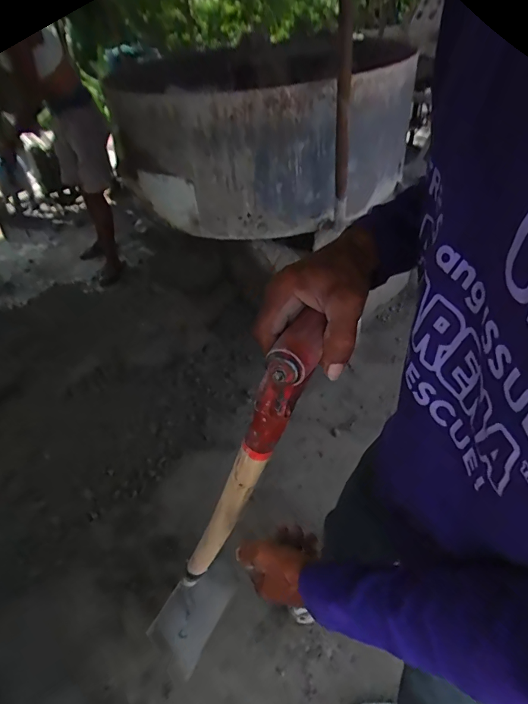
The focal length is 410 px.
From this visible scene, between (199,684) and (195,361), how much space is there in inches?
44.58

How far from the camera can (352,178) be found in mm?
1586

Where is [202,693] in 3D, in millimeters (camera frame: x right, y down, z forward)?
(-151, 840, 1007)

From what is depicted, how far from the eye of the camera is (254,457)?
43.9cm

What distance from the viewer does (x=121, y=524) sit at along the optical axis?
52.78 inches

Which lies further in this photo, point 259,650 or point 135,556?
point 135,556

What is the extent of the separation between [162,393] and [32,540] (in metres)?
0.66

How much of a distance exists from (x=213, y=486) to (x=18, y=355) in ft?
2.68

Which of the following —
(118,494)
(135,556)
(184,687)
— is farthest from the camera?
(118,494)

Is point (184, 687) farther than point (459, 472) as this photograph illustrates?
Yes

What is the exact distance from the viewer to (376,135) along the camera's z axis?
5.179 feet

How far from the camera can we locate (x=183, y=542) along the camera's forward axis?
4.295 ft

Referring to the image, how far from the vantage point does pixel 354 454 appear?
1524 millimetres

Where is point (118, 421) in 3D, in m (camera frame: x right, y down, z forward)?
(-0.556, 0.264, 1.561)

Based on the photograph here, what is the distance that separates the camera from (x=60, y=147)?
242.1 cm

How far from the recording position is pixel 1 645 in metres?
1.03

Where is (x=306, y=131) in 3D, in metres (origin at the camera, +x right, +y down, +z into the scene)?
(0.153, -0.792, 1.473)

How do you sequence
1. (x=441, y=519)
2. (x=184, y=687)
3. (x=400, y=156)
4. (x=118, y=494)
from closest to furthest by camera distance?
(x=441, y=519) → (x=184, y=687) → (x=118, y=494) → (x=400, y=156)

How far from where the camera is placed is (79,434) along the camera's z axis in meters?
1.49

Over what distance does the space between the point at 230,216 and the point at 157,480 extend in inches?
41.19

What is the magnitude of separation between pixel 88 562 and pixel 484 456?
52.03 inches

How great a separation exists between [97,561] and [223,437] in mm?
599

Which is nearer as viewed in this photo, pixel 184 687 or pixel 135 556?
pixel 184 687
